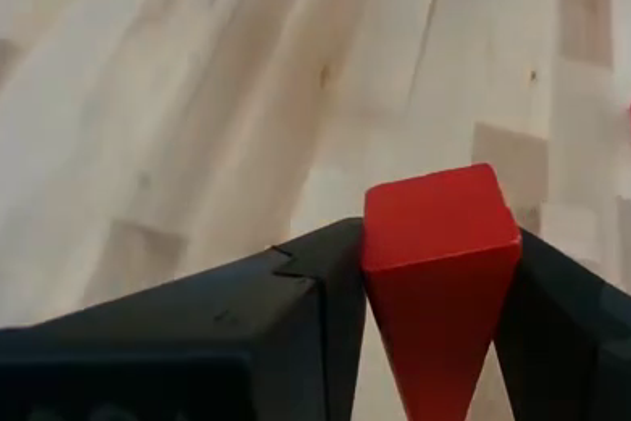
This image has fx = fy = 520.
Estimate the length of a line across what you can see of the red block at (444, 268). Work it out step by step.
Physical span ~ 4.8 cm
Endpoints: (426, 175), (471, 398)
Span in the image = sqrt((471 - 426)**2 + (398 - 175)**2) = 227 px
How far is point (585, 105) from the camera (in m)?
0.343
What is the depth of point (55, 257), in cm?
24.5
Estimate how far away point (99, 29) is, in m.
0.315
